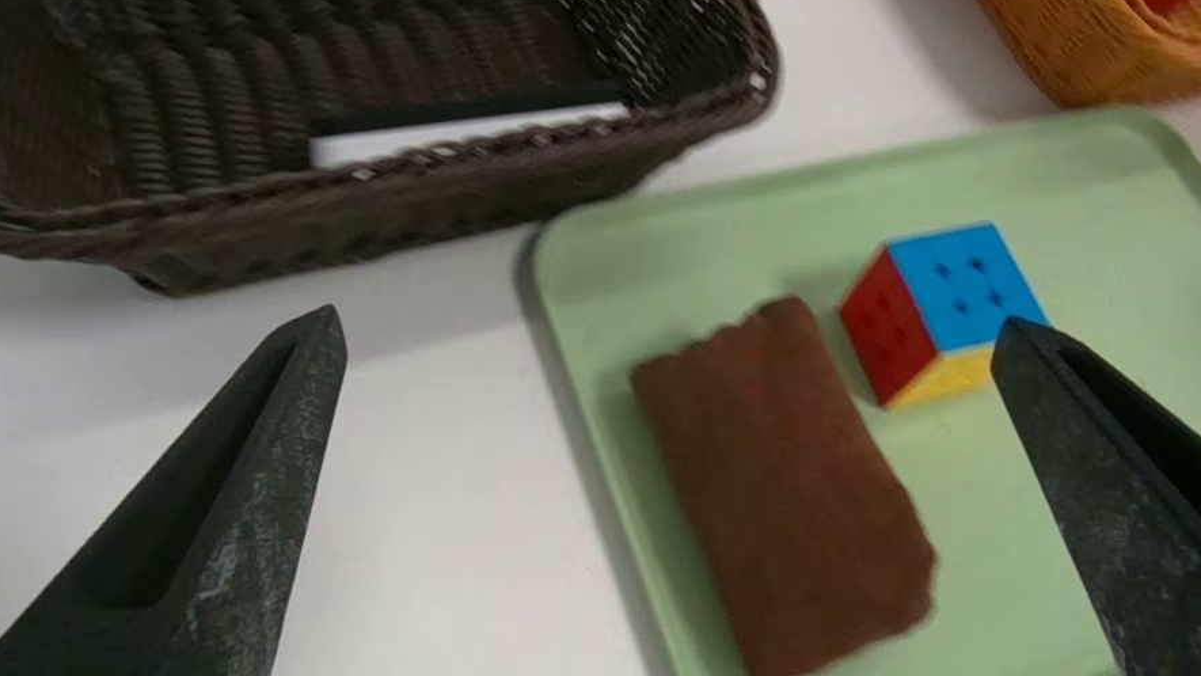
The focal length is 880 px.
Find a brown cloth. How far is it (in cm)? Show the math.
Pixel: (794, 498)
Edge pixels: (711, 338), (857, 647)
Apparent span = sqrt((857 - 711)^2 + (647 - 338)^2) = 342 px
Physical span: about 12.1 cm
Distance from the camera = focal length * physical span / apparent span = 880 * 12.1 / 342 = 31.1 cm
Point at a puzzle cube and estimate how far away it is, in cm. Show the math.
Pixel: (938, 291)
Edge pixels: (855, 349), (1021, 274)
Apparent span = sqrt((1021 - 855)^2 + (349 - 274)^2) = 182 px
Physical span: about 7.5 cm
Distance from the camera = focal length * physical span / apparent span = 880 * 7.5 / 182 = 36.3 cm
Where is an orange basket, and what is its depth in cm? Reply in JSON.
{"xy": [1101, 50], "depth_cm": 44.7}
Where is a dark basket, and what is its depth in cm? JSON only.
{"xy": [173, 19], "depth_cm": 40.4}
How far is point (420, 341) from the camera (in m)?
0.38
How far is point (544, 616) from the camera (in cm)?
33.3
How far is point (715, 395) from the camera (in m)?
0.32
